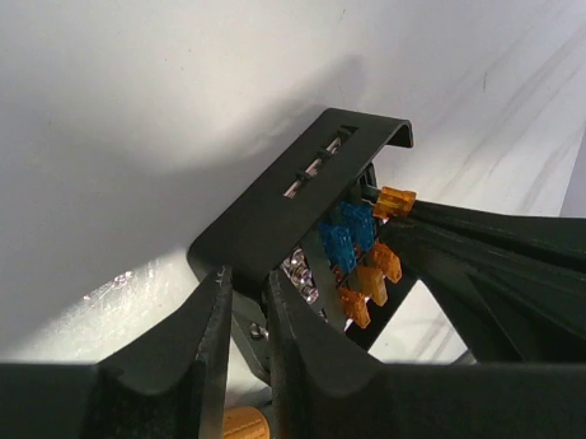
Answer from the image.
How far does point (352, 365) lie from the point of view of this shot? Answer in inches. About 3.1 in
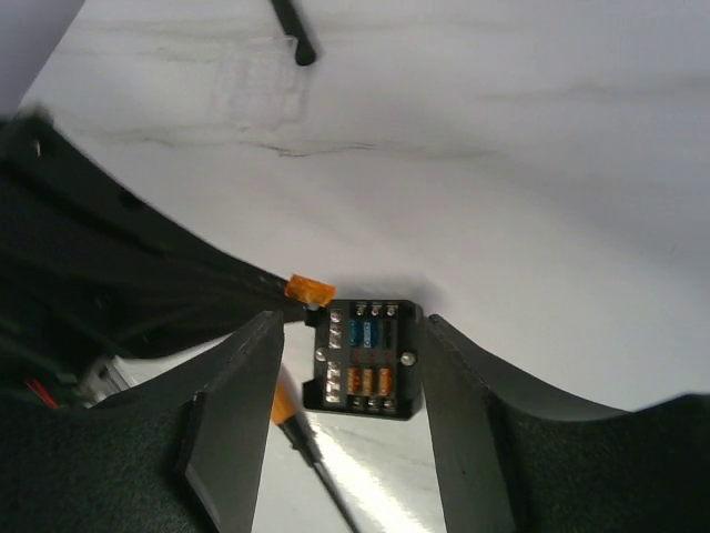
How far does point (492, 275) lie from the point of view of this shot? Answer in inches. About 13.1 in
